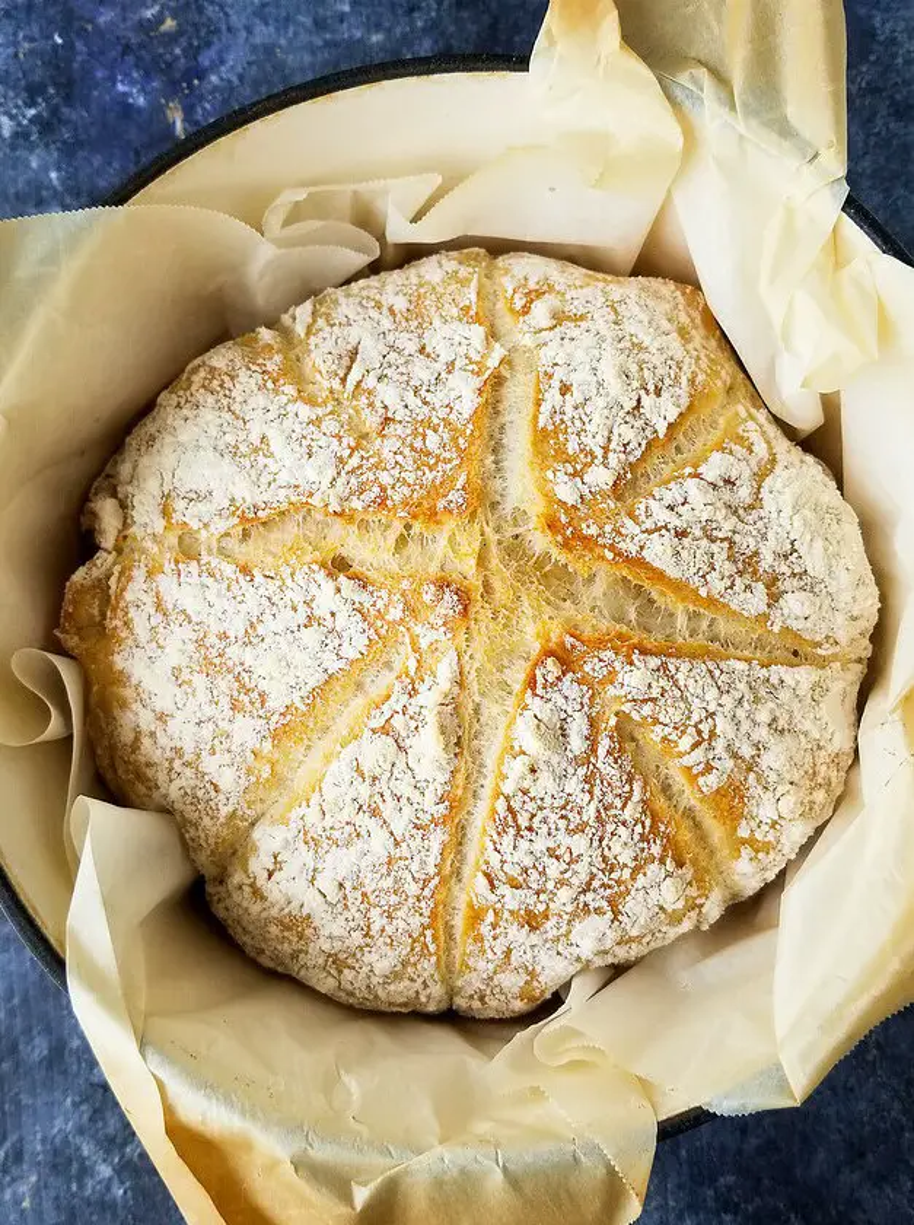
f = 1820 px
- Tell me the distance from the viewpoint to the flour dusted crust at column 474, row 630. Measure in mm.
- About 464 millimeters
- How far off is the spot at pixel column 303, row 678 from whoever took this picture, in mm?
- About 468 millimeters
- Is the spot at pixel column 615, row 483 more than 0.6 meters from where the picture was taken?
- No
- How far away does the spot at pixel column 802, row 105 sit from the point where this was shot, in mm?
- About 460 millimeters
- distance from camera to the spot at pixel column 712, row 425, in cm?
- About 48.8 centimeters
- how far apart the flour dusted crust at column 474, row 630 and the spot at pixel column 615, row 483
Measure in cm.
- About 5.3 centimeters
